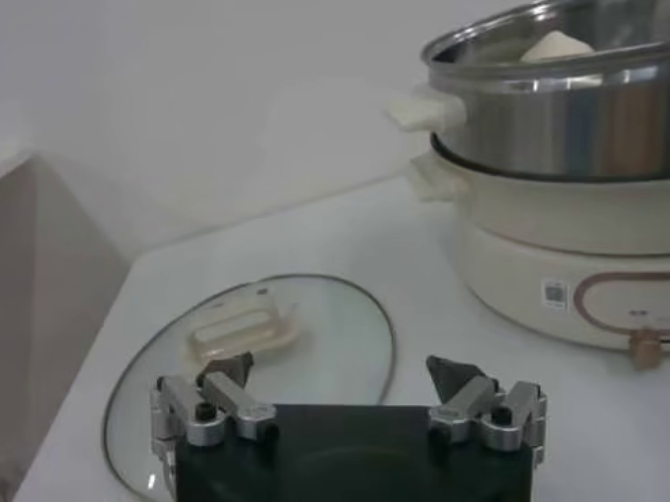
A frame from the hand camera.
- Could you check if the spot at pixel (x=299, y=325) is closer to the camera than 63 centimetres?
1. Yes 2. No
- 1
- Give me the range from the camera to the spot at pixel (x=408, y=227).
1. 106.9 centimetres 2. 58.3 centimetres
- 2
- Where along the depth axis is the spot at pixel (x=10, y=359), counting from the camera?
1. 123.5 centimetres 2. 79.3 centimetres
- 2
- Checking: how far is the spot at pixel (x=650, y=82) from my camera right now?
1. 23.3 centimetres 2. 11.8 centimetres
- 1
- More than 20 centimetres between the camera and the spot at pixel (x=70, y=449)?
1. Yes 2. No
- 1
